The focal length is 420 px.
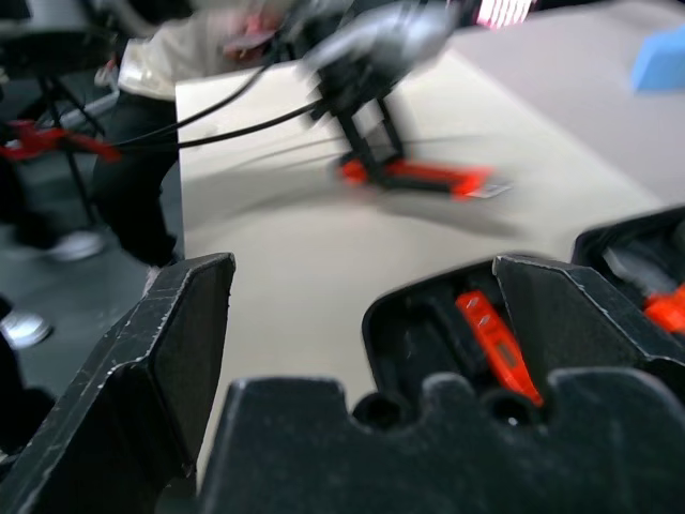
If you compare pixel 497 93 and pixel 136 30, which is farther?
pixel 497 93

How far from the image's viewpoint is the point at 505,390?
0.06 metres

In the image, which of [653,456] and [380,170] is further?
[380,170]

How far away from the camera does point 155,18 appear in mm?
309

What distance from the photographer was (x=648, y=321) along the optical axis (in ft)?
0.20

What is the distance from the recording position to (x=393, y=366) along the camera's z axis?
9.36 inches

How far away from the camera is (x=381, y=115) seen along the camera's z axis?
350mm

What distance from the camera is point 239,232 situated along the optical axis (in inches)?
13.93

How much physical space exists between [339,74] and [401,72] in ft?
0.13

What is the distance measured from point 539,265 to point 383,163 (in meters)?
0.27

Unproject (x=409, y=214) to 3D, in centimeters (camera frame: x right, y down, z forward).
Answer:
(5.8, -3.2, 34.0)

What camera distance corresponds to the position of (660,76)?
17.32 inches

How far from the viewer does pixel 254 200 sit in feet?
1.25

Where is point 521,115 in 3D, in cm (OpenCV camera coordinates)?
(19.6, -14.8, 44.9)

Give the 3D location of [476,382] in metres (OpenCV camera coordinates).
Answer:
(0.074, 0.068, 0.223)

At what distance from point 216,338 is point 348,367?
0.594ft

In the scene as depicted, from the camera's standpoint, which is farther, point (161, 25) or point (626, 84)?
point (626, 84)

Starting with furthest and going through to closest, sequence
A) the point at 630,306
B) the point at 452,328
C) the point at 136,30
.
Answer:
the point at 136,30 > the point at 452,328 > the point at 630,306

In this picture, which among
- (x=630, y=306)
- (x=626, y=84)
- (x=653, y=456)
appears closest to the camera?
(x=653, y=456)

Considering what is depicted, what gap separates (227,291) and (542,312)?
67mm

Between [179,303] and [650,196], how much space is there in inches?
15.37

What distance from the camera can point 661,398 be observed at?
51mm

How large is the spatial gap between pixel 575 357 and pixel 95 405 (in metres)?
0.07
